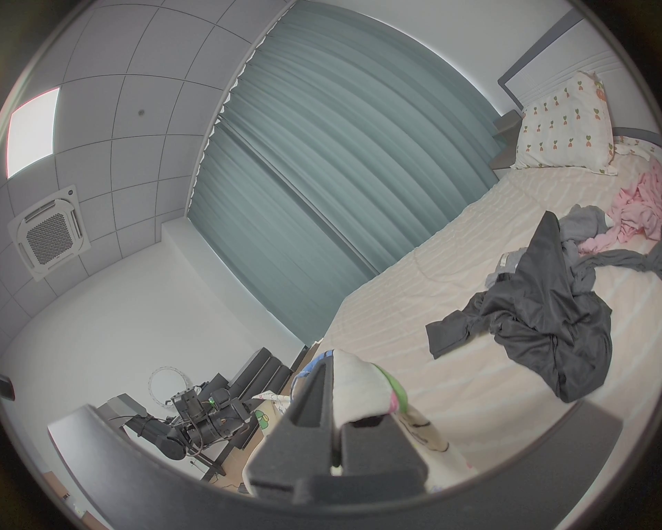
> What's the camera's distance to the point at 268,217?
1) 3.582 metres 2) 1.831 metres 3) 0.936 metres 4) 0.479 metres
2
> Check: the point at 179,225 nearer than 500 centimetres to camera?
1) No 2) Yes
2
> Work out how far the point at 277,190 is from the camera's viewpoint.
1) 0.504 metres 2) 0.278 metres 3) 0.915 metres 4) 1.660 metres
4
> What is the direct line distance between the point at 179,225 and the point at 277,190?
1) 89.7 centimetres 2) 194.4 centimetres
2
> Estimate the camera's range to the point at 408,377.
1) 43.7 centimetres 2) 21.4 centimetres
1
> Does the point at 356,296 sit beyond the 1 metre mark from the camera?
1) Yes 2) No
1
